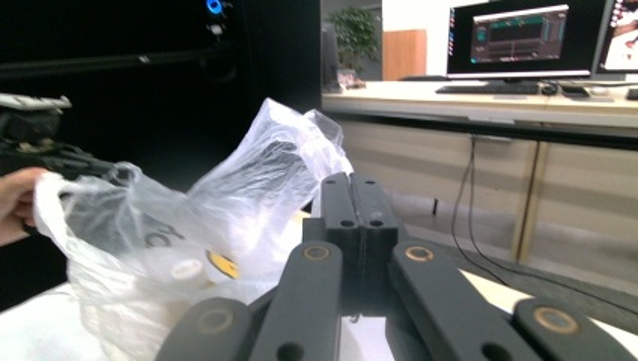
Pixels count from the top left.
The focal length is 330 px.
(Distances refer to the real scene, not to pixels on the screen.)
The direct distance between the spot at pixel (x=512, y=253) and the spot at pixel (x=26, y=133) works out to 1.79 m.
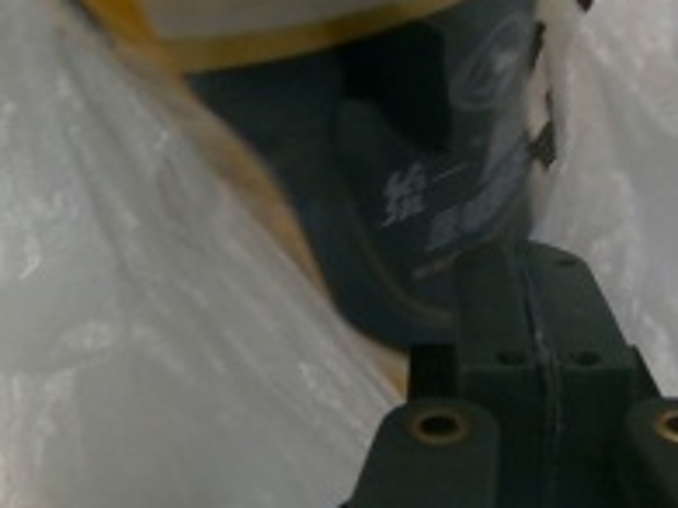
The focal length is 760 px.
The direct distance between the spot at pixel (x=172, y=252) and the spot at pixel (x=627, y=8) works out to 0.15 m.
